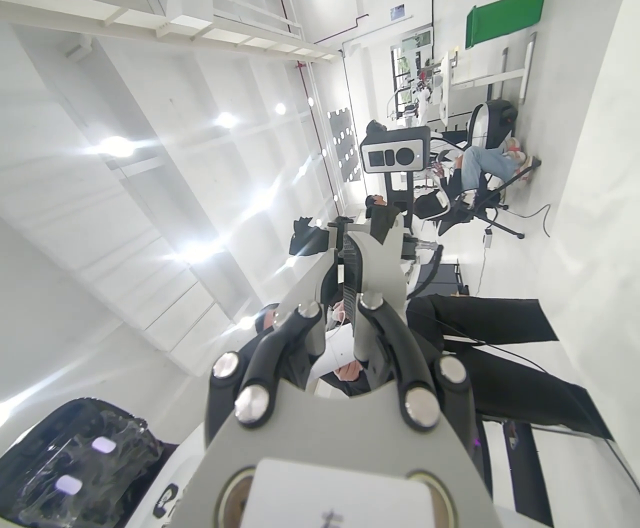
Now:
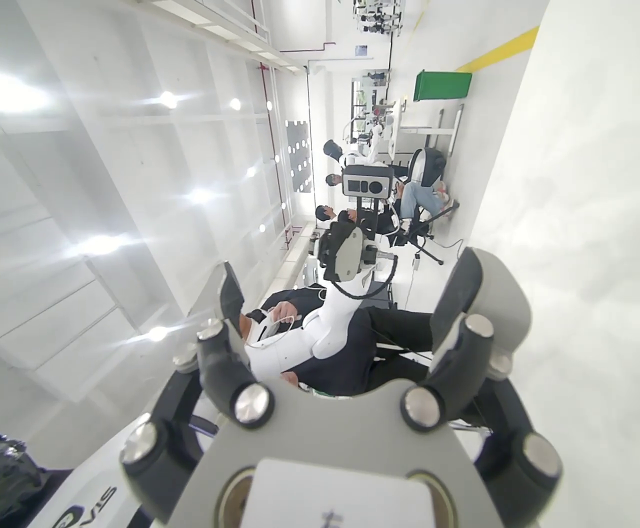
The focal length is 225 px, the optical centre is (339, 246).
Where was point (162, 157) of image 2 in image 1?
[229, 173]
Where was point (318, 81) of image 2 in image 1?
[354, 62]
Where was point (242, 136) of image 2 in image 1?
[290, 138]
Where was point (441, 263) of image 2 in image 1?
[521, 236]
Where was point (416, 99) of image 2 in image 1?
[469, 45]
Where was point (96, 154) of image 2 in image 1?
[183, 181]
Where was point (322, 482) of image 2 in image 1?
on the gripper
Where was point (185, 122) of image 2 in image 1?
[242, 138]
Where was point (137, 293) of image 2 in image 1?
[227, 290]
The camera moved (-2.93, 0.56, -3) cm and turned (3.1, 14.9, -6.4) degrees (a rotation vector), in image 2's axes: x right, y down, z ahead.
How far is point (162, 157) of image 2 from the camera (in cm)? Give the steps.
In image 1: (229, 173)
Lens distortion: small
Without the rotation = (229, 173) rotated by (-3.1, -14.9, 6.4) degrees = (158, 157)
Shift in x = 158 - 162 = -4 px, too small to triangulate
Depth: about 292.3 cm
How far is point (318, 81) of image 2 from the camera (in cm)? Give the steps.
In image 1: (354, 62)
Lens distortion: small
Without the rotation = (354, 62) rotated by (-3.1, -14.9, 6.4) degrees = (315, 80)
Shift in x = 315 - 318 = -3 px, too small to triangulate
Depth: about 523.7 cm
